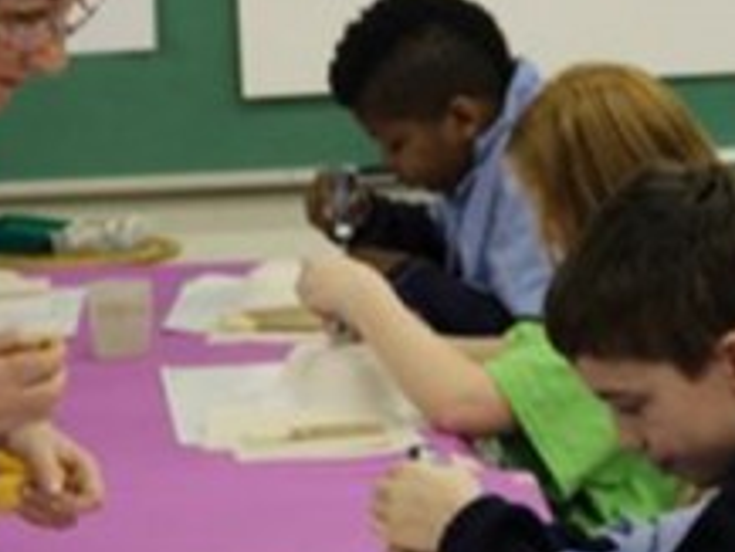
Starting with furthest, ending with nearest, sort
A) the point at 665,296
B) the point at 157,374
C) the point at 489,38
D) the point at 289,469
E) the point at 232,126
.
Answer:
the point at 232,126 → the point at 489,38 → the point at 157,374 → the point at 289,469 → the point at 665,296

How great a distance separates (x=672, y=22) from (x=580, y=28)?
18 centimetres

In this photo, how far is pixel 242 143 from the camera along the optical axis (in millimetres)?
4593

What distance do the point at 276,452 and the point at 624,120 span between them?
601 mm

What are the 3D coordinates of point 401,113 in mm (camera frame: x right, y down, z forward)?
(53, -256, 3561)

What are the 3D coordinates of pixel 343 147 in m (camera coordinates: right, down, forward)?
(-0.05, -0.26, 4.60)

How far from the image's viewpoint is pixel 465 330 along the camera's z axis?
3236 millimetres

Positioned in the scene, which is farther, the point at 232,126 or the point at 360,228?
the point at 232,126

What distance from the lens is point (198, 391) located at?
9.60 ft

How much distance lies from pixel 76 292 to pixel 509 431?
125cm

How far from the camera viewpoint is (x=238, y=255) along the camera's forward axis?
15.2 feet

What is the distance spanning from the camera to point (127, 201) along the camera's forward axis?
15.1 ft

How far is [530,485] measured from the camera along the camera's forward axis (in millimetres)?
2395

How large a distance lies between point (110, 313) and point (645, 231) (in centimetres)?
133

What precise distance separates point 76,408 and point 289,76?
70.2 inches

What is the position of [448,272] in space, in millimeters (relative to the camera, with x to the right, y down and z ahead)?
(127, -5, 3541)

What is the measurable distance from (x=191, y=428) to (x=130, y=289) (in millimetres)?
482

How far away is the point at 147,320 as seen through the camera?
126 inches

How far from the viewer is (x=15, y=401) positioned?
196 centimetres

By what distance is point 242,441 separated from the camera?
8.60 ft

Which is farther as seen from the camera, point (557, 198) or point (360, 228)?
point (360, 228)

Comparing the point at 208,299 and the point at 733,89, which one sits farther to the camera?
the point at 733,89

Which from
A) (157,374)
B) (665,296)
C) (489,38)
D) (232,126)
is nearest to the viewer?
(665,296)
